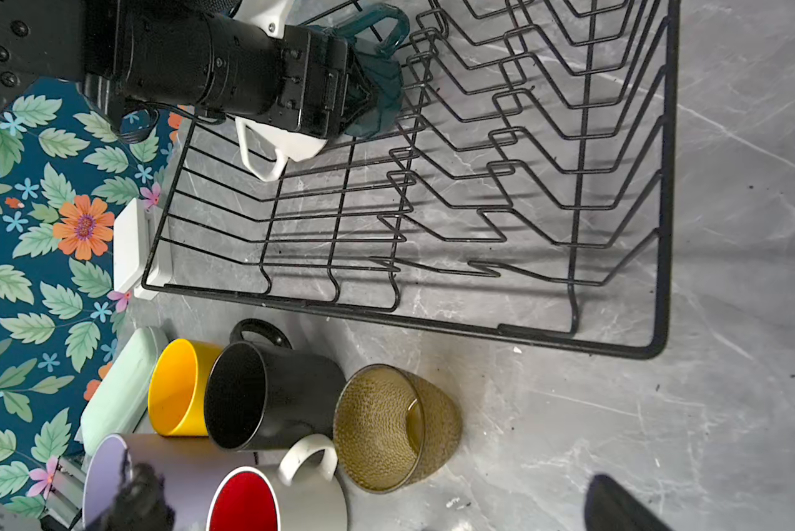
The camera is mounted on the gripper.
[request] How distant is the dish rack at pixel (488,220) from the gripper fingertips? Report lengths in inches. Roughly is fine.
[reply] 11 inches
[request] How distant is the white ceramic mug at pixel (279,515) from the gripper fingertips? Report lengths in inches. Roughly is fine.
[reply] 9 inches
